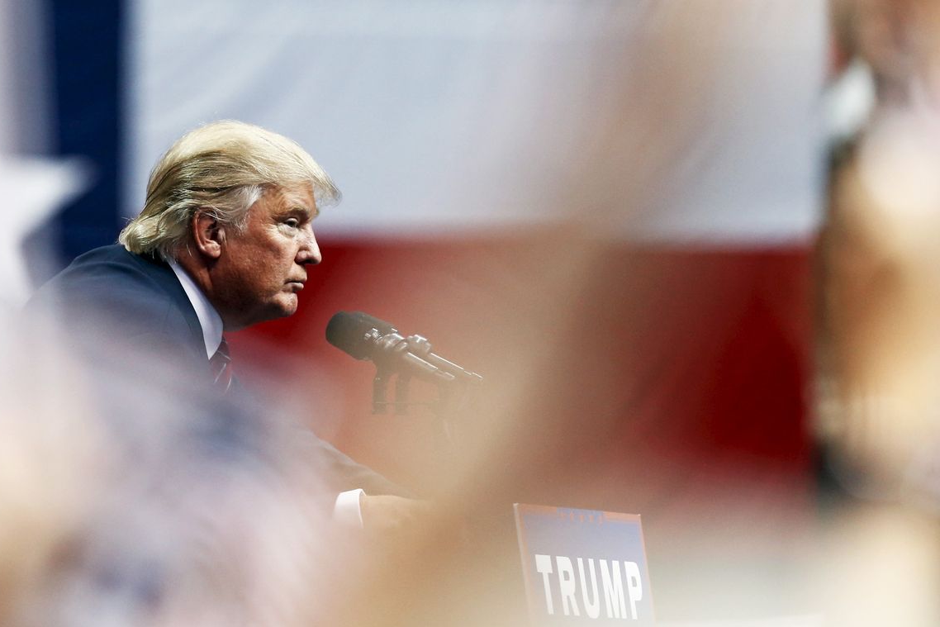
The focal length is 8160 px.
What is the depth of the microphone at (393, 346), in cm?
945.7
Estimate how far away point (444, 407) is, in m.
9.398
